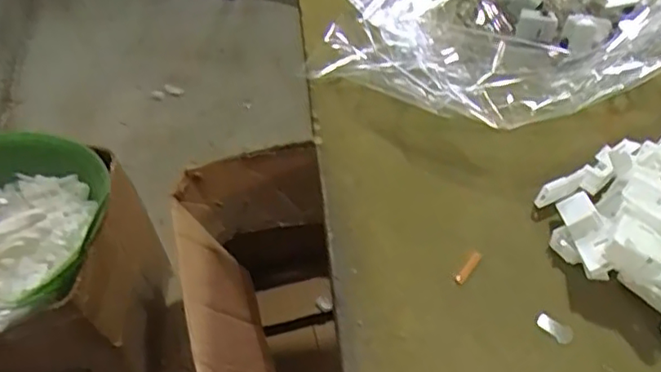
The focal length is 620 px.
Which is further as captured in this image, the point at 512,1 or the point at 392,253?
the point at 512,1

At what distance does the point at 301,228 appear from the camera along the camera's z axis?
3.489ft

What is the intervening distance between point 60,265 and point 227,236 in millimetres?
271

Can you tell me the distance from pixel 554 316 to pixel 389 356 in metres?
0.087

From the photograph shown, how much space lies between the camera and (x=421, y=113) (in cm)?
41.0

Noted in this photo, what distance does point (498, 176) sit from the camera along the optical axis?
0.374 meters

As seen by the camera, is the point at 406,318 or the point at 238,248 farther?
the point at 238,248

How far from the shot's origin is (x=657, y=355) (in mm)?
290

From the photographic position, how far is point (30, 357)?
33.27 inches

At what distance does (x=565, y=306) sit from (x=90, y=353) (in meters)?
0.755

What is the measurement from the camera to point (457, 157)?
1.255 feet

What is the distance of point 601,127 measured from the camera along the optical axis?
0.401m

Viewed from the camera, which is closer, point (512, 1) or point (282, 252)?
point (512, 1)

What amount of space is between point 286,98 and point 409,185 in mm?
1247

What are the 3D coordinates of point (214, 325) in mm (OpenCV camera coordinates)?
(-149, 179, 793)

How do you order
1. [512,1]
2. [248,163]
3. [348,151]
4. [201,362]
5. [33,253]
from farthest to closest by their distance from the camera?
[248,163], [33,253], [201,362], [512,1], [348,151]

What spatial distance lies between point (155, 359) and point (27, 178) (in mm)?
376

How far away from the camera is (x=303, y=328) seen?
1.088 m

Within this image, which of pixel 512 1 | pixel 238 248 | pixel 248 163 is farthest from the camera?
pixel 238 248

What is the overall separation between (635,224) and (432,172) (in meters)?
0.116

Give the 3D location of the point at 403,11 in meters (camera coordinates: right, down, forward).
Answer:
(0.053, -0.126, 0.446)

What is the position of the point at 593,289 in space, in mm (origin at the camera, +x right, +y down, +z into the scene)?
(134, 53, 315)

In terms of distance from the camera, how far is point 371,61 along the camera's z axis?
42.9 centimetres
